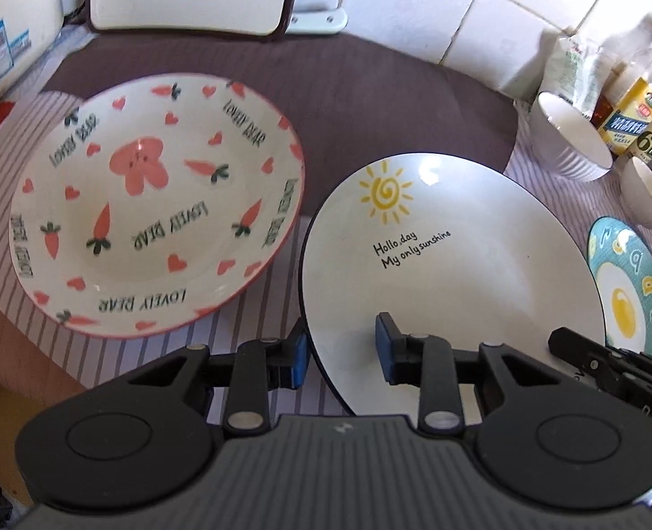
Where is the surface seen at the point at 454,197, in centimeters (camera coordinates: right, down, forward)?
(8.0, -4.2, 19.6)

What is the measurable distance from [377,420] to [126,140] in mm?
241

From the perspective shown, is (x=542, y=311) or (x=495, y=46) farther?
(x=495, y=46)

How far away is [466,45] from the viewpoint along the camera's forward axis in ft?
1.005

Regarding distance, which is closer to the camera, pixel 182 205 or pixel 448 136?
pixel 182 205

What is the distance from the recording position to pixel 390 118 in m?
0.267

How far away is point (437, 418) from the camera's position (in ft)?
0.201

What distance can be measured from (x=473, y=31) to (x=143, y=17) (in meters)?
0.374

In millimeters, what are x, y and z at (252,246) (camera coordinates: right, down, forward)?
(-38, -10, 173)

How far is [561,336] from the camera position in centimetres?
15.9

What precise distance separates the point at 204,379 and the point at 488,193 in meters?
0.193

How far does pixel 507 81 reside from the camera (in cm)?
33.6

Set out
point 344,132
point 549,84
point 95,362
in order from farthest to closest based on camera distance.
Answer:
point 549,84, point 344,132, point 95,362

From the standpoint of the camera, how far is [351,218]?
0.563 ft

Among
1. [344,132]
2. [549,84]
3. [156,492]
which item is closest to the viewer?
[156,492]

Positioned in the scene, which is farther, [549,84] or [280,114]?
[549,84]

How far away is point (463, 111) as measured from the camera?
30.8 centimetres

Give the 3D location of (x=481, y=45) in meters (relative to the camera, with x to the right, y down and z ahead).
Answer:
(0.181, -0.255, 0.301)

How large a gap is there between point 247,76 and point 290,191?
0.516 feet

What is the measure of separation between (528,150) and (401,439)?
0.368m

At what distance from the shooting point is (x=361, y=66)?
302 millimetres

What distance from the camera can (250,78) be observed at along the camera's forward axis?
0.262m

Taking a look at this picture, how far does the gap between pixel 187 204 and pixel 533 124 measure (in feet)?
1.127
